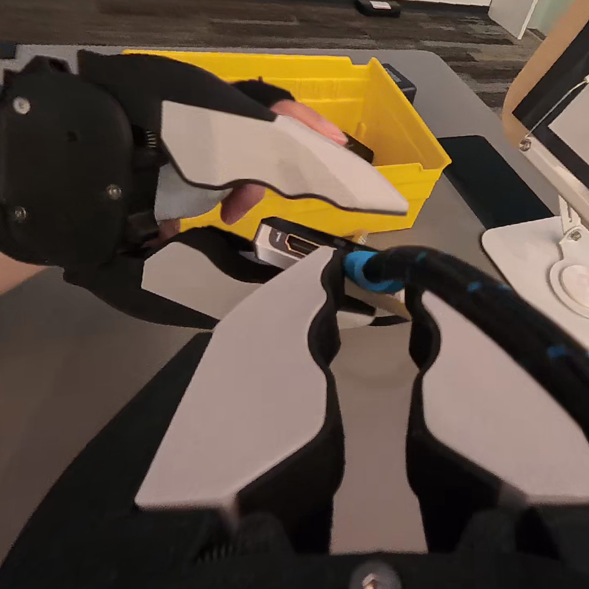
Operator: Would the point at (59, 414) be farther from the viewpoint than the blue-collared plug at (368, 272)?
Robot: Yes
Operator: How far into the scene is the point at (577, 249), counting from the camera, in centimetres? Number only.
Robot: 49.1
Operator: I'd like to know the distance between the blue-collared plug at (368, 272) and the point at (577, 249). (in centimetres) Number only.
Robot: 49.7
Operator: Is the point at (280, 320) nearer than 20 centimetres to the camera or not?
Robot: Yes
